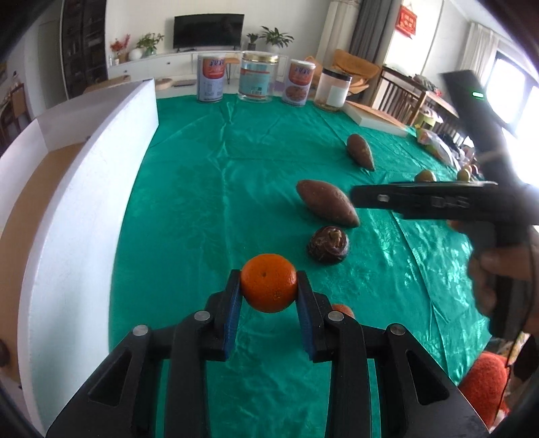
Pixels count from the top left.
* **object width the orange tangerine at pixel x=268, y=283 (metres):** 0.03
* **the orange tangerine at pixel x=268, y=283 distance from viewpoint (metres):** 0.11
